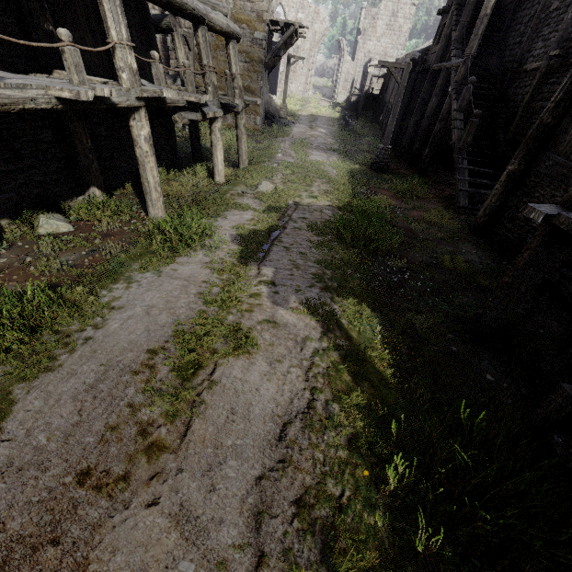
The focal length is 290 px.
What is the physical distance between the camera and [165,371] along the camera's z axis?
11.6 feet

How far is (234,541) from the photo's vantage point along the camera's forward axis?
2298mm

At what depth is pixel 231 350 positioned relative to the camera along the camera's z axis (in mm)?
3888

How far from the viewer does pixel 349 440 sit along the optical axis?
3.13 meters

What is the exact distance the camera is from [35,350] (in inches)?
135

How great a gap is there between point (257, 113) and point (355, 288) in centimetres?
1928

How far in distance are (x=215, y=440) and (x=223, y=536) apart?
0.77 metres

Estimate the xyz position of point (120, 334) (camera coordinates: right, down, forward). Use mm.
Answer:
(-2174, 633, 3900)

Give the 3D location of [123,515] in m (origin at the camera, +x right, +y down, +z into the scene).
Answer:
(-1.29, 1.82, 2.38)

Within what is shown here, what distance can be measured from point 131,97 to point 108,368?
18.1 ft

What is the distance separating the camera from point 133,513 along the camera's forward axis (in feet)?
7.84

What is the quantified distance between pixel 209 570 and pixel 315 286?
13.4 feet

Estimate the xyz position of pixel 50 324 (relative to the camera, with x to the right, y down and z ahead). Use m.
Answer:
(-3.11, 0.50, 3.93)

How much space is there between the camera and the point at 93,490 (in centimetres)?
249

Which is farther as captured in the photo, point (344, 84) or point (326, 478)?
point (344, 84)

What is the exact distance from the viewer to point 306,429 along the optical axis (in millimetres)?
3090

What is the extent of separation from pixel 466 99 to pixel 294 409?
15202 millimetres

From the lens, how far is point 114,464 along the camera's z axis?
2.66 metres

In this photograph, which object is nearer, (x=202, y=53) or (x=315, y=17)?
(x=202, y=53)

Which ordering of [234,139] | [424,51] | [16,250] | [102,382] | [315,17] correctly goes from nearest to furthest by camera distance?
[102,382], [16,250], [234,139], [424,51], [315,17]

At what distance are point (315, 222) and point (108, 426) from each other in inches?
256

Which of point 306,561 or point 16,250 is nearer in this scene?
point 306,561

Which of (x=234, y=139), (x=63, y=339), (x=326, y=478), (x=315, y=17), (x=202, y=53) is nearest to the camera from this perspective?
(x=326, y=478)
